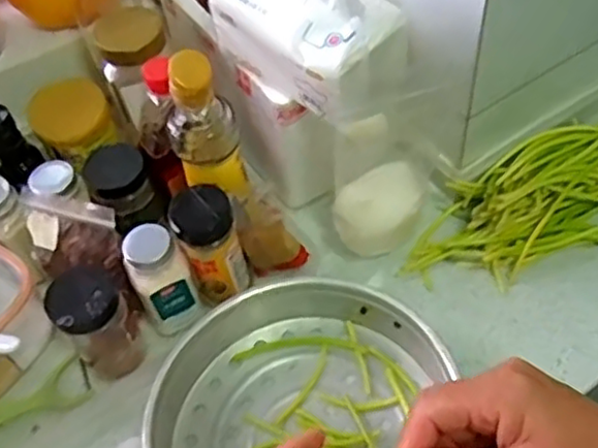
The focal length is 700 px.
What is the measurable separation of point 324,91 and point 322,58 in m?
0.03

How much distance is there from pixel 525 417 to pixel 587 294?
0.41 meters

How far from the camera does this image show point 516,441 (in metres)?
0.31

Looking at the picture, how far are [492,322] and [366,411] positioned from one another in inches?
5.90

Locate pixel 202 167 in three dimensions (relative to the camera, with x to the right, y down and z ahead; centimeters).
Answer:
(-8.5, -5.0, 62.8)

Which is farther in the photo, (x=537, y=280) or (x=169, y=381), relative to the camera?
(x=537, y=280)

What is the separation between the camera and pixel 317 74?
0.57m

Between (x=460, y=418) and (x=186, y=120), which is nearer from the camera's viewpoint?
(x=460, y=418)

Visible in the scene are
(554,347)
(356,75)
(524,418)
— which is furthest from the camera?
(554,347)

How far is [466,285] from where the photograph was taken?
0.70 m

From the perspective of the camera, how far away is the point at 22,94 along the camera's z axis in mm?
776

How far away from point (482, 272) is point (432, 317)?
77mm

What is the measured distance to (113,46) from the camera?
2.173 ft

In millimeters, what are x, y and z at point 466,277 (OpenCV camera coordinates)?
(170, 54, 704)

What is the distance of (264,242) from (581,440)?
413 millimetres

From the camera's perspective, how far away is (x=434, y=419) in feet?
1.05

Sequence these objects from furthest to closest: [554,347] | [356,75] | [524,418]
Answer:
[554,347], [356,75], [524,418]

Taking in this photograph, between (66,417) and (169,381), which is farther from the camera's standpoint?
(66,417)

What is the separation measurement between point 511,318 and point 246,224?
0.884 ft

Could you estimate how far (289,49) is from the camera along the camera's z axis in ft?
1.89

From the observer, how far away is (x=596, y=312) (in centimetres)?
66.6

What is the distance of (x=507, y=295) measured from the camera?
2.247 ft

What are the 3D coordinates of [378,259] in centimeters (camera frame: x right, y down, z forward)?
(8.2, 3.7, 72.2)
